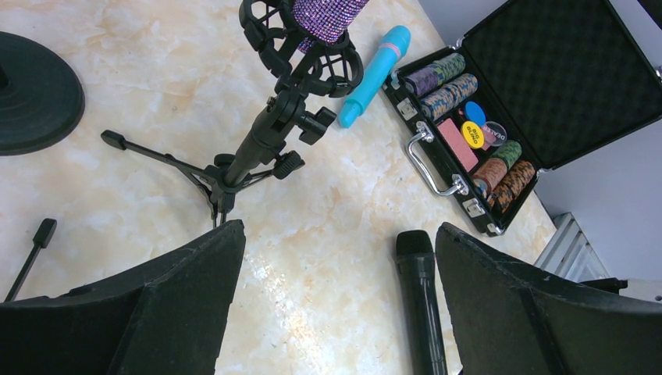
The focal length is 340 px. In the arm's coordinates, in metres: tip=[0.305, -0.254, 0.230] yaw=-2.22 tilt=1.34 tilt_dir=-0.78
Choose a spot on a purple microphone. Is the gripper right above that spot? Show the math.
Purple microphone: pixel (325, 16)
Where the gripper would land: (226, 292)
Error right in the image: about -0.008 m (measured in the arm's xy plane; from this camera angle, the point appears right of the landing spot)
Error up in the image: about 0.135 m
Image right, in the arm's axes = (cos(yaw), sin(yaw)) = (cos(-2.22), sin(-2.22)) = (-0.605, -0.797)
Image up, in the arm's axes = (-sin(yaw), cos(yaw)) = (0.797, -0.605)
Move = error right * image right + error up * image up = -0.008 * (-0.605, -0.797) + 0.135 * (0.797, -0.605) = (0.112, -0.075) m
Target = tip + move = (0.305, -0.254) + (0.112, -0.075) = (0.417, -0.329) m
Distance to move = sqrt(0.112^2 + (-0.075)^2) = 0.135 m
Lined up (within 0.02 m)? 0.135 >= 0.02, so no
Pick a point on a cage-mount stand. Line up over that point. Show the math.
Cage-mount stand: pixel (224, 179)
Where the gripper would land: (226, 292)
Error right in the image: about -0.030 m
Error up in the image: about 0.078 m
Image right, in the arm's axes = (cos(yaw), sin(yaw)) = (cos(-2.22), sin(-2.22)) = (-0.605, -0.797)
Image up, in the arm's axes = (-sin(yaw), cos(yaw)) = (0.797, -0.605)
Move = error right * image right + error up * image up = -0.030 * (-0.605, -0.797) + 0.078 * (0.797, -0.605) = (0.080, -0.023) m
Target = tip + move = (0.305, -0.254) + (0.080, -0.023) = (0.385, -0.277) m
Distance to move = sqrt(0.080^2 + (-0.023)^2) = 0.083 m
Lined up before the move (within 0.02 m)? 0.083 >= 0.02, so no
